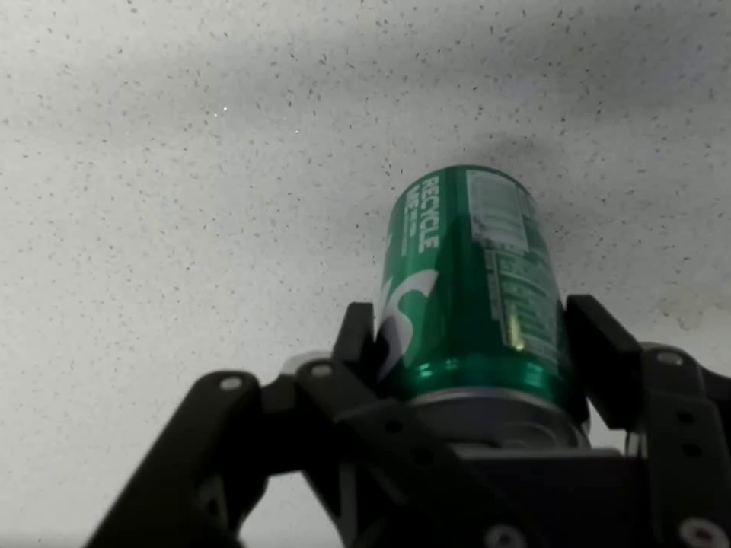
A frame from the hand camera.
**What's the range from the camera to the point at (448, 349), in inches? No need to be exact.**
Estimated at 5 inches.

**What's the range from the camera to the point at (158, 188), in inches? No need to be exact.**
Estimated at 14 inches.

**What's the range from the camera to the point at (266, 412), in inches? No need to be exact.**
Estimated at 4 inches.

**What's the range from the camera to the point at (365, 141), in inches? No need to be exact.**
Estimated at 13 inches.

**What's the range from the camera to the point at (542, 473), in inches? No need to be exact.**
Estimated at 4 inches.

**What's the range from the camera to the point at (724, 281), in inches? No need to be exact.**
Estimated at 14 inches.

